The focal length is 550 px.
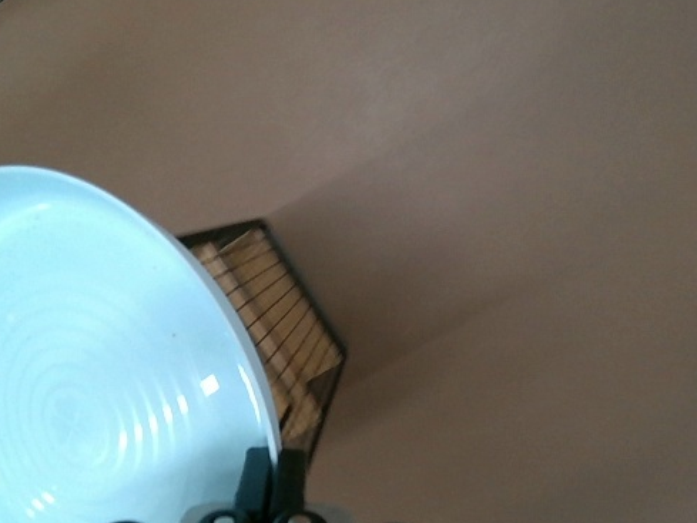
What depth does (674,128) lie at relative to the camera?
0.489 m

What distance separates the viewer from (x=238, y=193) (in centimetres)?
53.5

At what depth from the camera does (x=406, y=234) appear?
52.5 centimetres

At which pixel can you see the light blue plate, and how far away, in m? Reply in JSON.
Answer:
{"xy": [57, 368], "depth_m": 0.178}

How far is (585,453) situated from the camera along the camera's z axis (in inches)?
21.21

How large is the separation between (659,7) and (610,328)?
0.903ft

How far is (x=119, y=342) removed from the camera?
17.2cm

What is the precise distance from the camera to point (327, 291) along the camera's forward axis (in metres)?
0.541

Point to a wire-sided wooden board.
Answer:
(270, 332)

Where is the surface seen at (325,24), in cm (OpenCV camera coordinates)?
(-2.1, -21.4, 50.5)

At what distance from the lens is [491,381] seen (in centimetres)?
53.7

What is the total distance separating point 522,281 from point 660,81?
0.663ft

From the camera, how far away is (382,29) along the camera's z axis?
50.0 cm

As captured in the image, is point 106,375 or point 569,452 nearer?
point 106,375

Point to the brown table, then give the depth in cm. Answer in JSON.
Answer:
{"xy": [526, 197], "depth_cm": 51.0}

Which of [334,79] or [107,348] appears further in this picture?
[334,79]

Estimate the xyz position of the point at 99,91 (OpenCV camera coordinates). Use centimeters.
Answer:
(-24.6, -16.7, 53.4)

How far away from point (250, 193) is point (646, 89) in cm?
36.0

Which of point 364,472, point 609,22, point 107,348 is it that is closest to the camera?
point 107,348

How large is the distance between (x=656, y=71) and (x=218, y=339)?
18.72 inches
